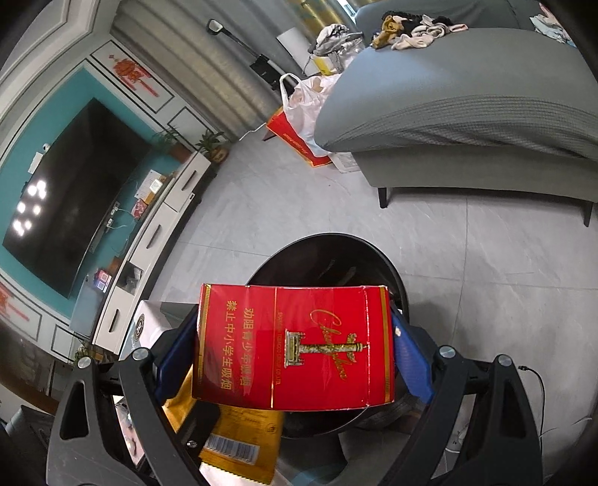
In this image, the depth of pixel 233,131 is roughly 2393 mm.
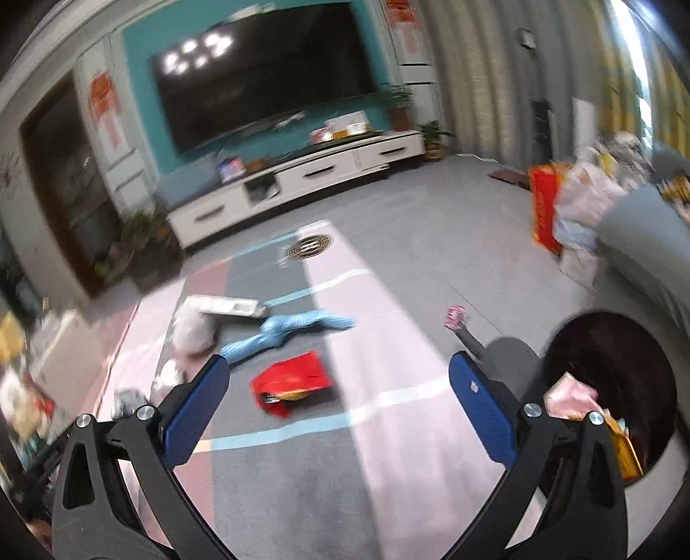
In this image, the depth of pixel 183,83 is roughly 1317 mm.
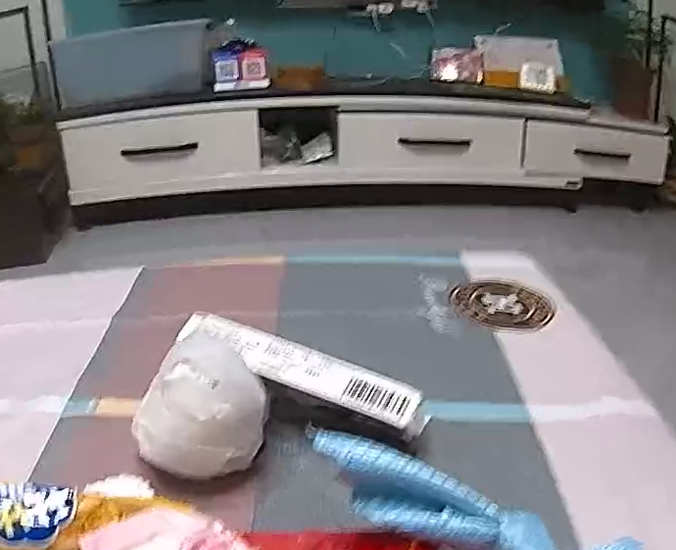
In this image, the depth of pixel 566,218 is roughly 1961 mm.
